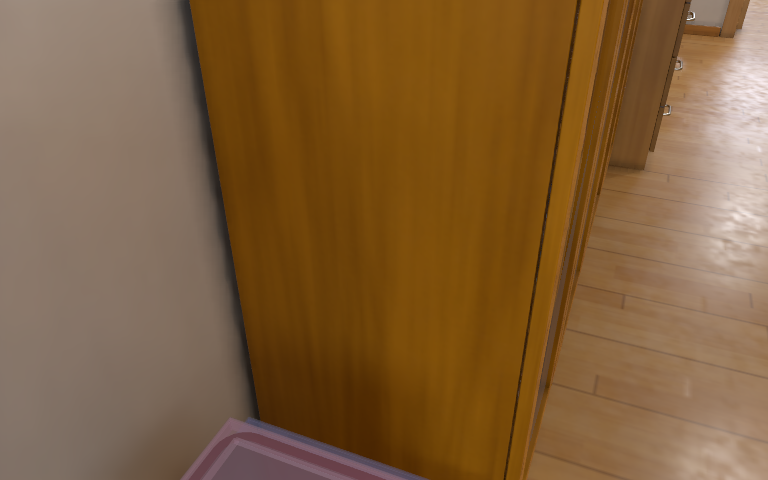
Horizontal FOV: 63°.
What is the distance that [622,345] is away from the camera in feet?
4.76

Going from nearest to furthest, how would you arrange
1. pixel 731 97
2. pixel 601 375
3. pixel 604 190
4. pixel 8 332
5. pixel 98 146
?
pixel 8 332, pixel 98 146, pixel 601 375, pixel 604 190, pixel 731 97

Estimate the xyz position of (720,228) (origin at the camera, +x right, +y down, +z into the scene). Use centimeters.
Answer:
(101.4, -3.5, 187.7)

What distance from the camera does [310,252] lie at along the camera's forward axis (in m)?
0.75

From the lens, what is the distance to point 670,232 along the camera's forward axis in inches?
73.25

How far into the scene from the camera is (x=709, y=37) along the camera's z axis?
3.63 m

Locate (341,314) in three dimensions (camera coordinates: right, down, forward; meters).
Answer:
(-0.054, 0.094, 0.786)

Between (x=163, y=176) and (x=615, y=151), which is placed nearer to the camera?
(x=163, y=176)

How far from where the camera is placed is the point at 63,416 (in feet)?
2.03

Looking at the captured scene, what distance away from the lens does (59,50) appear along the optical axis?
1.738 ft

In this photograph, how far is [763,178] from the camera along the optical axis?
7.043 ft

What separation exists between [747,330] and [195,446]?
1.30 m

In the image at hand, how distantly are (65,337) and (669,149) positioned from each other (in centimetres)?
227.3

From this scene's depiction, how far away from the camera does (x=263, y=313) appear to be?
84.4cm

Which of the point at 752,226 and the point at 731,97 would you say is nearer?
the point at 752,226

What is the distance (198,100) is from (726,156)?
7.114ft

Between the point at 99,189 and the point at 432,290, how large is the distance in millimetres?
363

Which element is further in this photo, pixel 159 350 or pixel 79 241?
pixel 159 350

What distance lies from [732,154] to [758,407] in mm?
1320

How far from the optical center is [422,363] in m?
0.77

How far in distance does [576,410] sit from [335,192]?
852 millimetres

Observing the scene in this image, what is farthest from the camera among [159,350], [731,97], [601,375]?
[731,97]

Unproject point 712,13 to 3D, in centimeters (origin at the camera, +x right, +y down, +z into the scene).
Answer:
(190.2, -131.1, 360.5)
